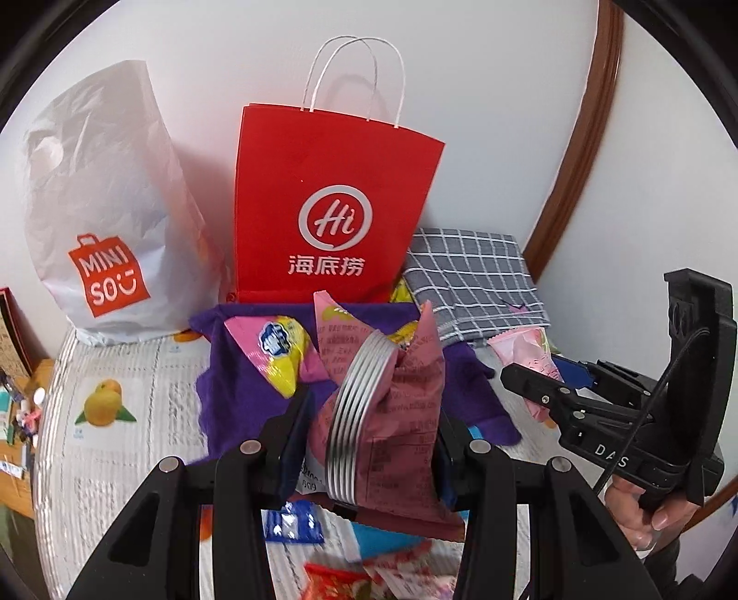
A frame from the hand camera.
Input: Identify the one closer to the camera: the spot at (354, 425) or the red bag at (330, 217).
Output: The spot at (354, 425).
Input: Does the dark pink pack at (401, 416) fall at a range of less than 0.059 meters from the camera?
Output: No.
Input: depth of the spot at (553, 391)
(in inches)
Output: 5.3 inches.
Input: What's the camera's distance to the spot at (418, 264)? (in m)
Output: 0.446 meters.
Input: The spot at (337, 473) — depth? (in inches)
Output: 2.9 inches.
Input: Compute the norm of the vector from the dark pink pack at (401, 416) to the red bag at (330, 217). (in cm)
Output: 26.8 centimeters.
